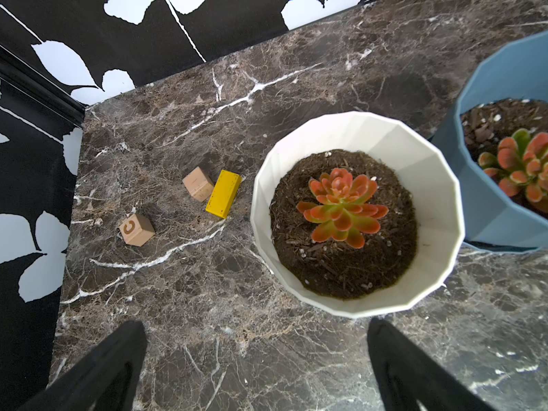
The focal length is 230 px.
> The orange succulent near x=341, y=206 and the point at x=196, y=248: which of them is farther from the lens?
the point at x=196, y=248
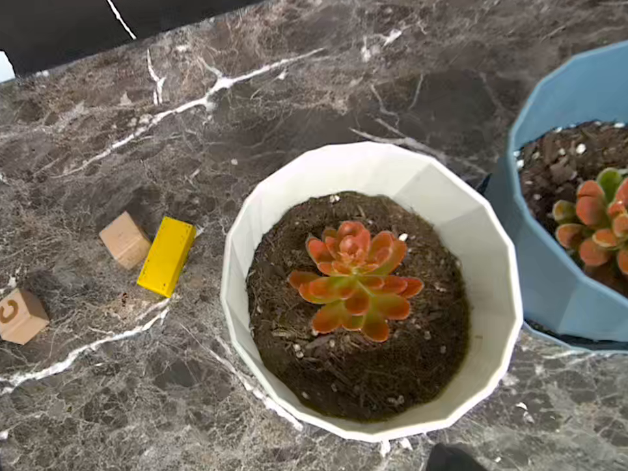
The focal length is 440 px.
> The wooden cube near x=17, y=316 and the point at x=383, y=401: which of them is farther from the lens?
the wooden cube near x=17, y=316
